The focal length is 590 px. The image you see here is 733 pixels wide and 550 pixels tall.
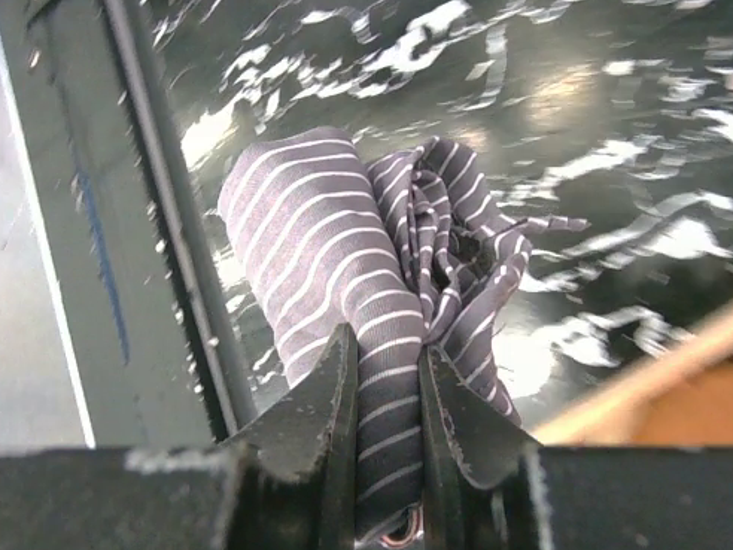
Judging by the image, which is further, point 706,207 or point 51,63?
point 51,63

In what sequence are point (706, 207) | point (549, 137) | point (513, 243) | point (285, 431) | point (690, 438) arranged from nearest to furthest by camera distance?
point (285, 431) → point (513, 243) → point (690, 438) → point (706, 207) → point (549, 137)

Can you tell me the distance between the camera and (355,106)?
31.9 cm

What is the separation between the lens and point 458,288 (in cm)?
14.5

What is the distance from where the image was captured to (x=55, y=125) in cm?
45.9

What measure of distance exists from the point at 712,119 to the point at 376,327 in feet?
0.60

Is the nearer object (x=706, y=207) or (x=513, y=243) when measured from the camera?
(x=513, y=243)

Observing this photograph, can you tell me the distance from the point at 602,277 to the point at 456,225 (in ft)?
0.40

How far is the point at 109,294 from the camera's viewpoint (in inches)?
16.79

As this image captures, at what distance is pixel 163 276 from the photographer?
1.314ft

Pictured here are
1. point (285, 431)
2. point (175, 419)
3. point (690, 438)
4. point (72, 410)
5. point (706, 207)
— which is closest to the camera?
point (285, 431)

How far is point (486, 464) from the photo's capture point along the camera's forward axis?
71mm

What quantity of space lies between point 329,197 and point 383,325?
0.121 ft

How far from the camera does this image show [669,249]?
0.24 m

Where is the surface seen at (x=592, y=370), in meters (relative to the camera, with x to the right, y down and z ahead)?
(0.100, 0.042, 0.254)

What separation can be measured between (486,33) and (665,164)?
106mm

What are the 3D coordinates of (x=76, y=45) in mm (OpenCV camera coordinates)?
(-216, -172, 445)

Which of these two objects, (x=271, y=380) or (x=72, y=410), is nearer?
(x=271, y=380)

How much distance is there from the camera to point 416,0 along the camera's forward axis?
298 millimetres

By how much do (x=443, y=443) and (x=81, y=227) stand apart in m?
0.43

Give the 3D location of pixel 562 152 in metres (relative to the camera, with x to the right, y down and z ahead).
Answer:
(0.089, -0.055, 0.260)

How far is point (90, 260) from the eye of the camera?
438 millimetres
